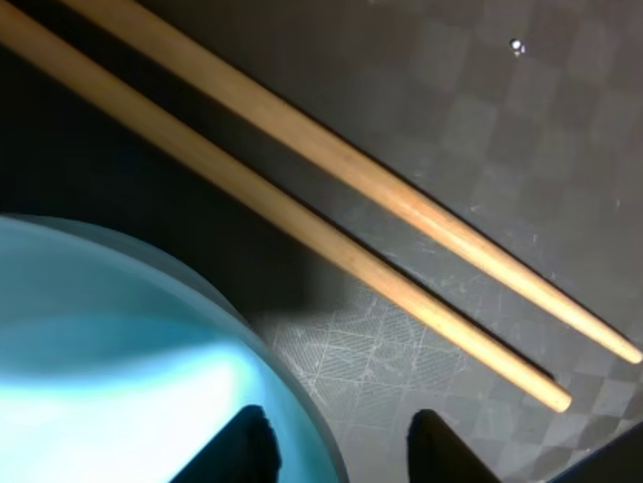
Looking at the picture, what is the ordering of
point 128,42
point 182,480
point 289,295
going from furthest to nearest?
point 289,295, point 128,42, point 182,480

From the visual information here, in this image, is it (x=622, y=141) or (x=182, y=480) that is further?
(x=622, y=141)

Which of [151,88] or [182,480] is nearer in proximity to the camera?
[182,480]

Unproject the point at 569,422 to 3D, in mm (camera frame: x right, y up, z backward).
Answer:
(74, -54, -144)

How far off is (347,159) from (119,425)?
0.253 ft

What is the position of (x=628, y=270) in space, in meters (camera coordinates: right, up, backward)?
(0.085, -0.008, -0.135)

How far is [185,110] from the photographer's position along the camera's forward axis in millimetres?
104

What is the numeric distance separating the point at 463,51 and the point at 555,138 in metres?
0.032

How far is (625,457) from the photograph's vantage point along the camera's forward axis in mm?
148

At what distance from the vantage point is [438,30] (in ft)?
0.359

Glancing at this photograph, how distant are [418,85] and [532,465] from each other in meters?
0.116

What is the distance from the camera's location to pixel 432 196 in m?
0.119

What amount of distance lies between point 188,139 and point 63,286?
3.8 centimetres

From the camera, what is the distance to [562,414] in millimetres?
143

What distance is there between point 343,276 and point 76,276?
5.7 cm

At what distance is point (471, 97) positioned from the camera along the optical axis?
0.115 meters

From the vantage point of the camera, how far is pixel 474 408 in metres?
0.136

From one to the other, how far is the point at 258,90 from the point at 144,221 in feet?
0.120

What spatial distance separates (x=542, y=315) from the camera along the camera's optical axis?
0.132 m

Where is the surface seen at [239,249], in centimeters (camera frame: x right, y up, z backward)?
(-1.8, -0.2, -11.4)

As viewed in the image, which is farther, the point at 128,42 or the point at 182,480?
the point at 128,42

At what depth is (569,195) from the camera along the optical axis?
4.95 inches

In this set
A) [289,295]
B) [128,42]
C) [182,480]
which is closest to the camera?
[182,480]
